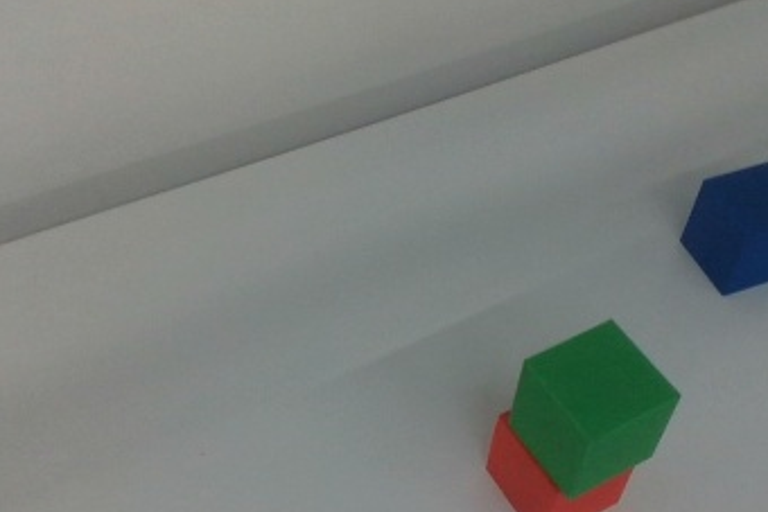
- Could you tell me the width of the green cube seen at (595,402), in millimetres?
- 66 mm
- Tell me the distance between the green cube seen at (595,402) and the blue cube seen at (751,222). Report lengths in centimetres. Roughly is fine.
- 21 cm
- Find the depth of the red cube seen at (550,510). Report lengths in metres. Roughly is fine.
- 0.47 m
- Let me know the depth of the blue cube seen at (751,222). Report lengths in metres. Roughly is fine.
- 0.58 m
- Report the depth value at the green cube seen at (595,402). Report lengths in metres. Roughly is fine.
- 0.43 m
